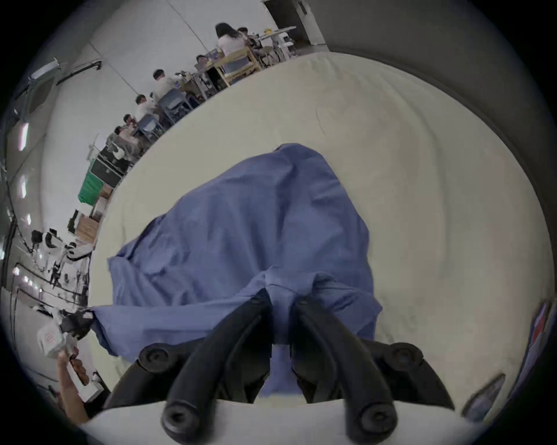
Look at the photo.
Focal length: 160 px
### which one closer to camera, the spot at pixel (146,149) or the spot at pixel (209,103)?
the spot at pixel (209,103)

### Length of the straight line joining the spot at pixel (146,149) and the spot at pixel (188,124)? A rough figure will do. Spell it out.
one hundred forty inches

### Estimate the distance between the camera and the spot at pixel (188,124). A rough figure will do. Spell it out.
twenty-five inches

